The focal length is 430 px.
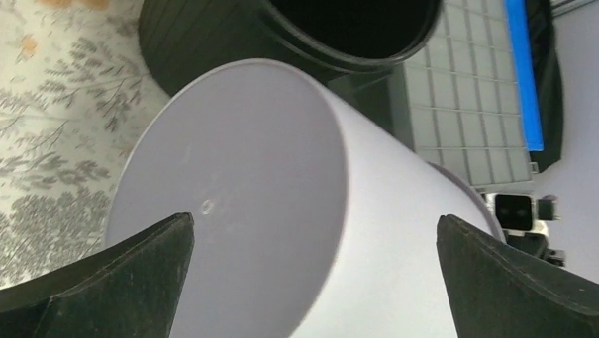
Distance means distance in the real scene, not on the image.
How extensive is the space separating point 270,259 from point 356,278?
0.145ft

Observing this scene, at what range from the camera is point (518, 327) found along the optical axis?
8.7 centimetres

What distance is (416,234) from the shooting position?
24.8cm

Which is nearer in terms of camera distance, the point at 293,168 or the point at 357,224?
the point at 357,224

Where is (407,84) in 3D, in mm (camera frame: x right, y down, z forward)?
(127, -99, 494)

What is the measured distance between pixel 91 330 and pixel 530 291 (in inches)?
3.44

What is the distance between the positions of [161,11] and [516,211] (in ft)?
1.362

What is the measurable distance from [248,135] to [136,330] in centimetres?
16.0

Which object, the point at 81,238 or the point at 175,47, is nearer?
the point at 175,47

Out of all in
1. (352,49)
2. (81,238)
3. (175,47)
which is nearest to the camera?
(352,49)

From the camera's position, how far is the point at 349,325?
8.58 inches

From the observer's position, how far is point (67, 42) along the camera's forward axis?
460 millimetres

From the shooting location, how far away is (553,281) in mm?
84

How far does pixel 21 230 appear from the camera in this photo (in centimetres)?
41.5

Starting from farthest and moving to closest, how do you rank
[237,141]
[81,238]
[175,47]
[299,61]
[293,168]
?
[81,238], [175,47], [299,61], [237,141], [293,168]

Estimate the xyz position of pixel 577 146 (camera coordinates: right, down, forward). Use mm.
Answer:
(584, -47, 856)

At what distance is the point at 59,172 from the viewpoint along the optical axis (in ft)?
1.443

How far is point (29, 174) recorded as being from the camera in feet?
1.396

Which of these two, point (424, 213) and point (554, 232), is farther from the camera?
point (554, 232)

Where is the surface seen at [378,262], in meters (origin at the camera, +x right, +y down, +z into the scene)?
(0.041, 0.048, 0.219)

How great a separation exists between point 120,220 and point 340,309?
6.99 inches

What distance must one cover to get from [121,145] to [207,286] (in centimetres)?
29.1

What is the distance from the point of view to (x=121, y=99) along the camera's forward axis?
1.578 feet
